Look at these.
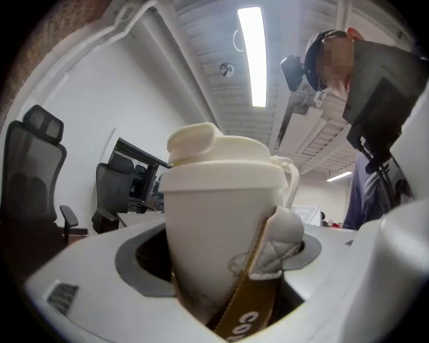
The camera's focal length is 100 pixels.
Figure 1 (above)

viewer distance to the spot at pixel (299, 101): 4.1 feet
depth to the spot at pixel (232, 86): 5.0 feet
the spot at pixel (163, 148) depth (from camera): 5.6 feet
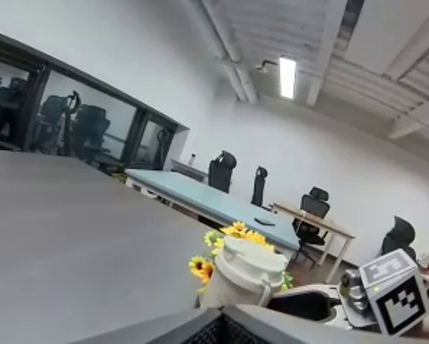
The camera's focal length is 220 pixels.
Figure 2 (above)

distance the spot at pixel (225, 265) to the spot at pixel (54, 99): 8.0 feet
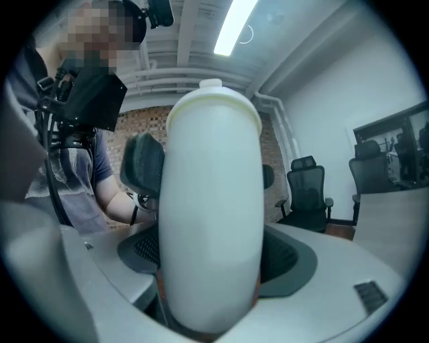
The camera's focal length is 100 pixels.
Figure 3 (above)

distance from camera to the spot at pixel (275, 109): 5.1 feet
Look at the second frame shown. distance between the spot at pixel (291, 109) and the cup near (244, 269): 14.6 feet
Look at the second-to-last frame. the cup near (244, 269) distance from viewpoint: 0.7 feet
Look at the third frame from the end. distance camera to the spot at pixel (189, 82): 3.8 feet
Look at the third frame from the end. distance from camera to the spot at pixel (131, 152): 4.6 feet
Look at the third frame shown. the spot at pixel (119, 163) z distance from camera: 3.5 feet
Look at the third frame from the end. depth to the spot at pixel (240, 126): 8.7 feet
